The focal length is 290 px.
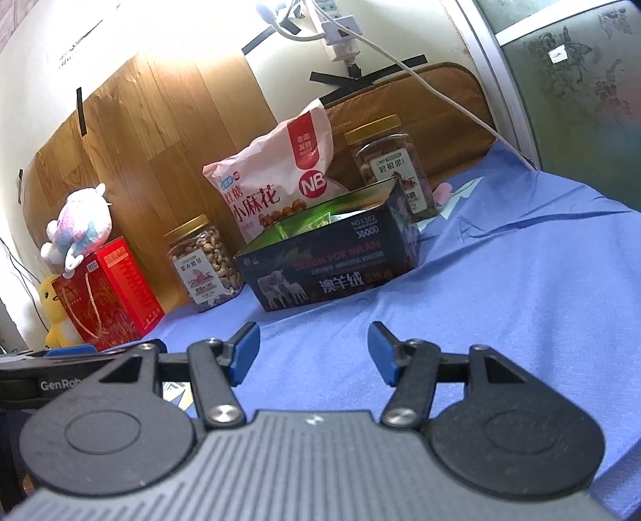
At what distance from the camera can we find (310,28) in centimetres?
43.3

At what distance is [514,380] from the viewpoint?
0.063 metres

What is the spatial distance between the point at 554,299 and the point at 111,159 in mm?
747

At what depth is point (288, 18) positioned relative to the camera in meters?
0.424

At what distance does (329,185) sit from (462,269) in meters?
0.248

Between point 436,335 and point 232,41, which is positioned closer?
point 436,335

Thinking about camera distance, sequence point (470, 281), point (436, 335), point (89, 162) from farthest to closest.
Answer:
point (89, 162)
point (470, 281)
point (436, 335)

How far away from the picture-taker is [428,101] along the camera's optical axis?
453 millimetres

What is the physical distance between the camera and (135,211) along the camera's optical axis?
55.8 centimetres

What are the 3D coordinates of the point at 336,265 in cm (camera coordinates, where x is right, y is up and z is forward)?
(2.6, -0.8, 31.2)

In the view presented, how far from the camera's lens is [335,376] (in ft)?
0.693

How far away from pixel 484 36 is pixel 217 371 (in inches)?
23.95

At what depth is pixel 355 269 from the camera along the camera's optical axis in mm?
306

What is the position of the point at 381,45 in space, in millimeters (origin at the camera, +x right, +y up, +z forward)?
(128, 390, 439)

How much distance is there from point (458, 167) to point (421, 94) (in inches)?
5.95

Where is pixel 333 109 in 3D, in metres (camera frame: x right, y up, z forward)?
(0.037, 0.254, 0.471)

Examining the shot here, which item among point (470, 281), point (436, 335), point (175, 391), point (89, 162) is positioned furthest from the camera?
point (89, 162)

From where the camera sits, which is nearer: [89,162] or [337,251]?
[337,251]

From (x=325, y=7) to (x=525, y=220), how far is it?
1.501 ft

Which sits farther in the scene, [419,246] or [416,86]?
[416,86]

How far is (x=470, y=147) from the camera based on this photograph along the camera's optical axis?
0.480 m

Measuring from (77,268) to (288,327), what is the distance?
0.475 meters

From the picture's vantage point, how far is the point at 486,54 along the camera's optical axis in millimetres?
385
